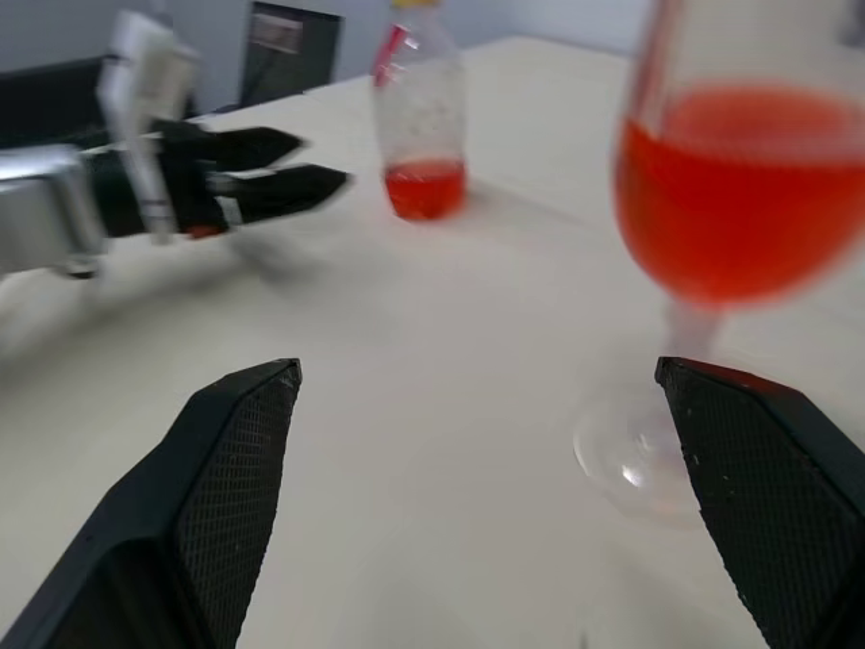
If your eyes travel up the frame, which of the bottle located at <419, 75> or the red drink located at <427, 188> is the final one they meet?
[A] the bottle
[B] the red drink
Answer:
A
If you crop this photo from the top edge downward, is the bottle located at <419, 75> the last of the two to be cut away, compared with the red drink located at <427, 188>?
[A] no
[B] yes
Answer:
A
